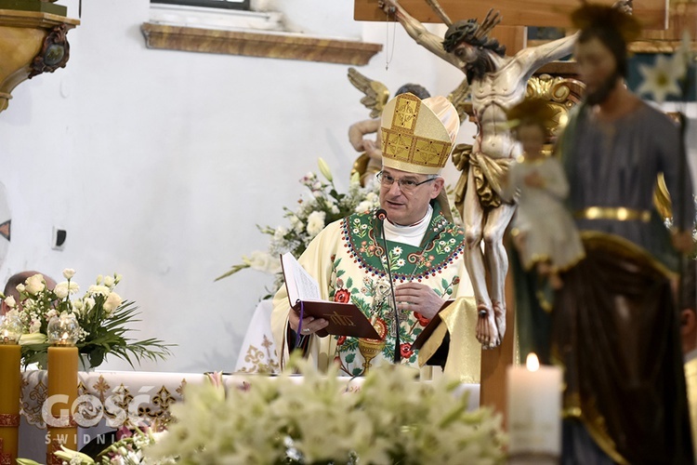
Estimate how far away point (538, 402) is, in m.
3.22
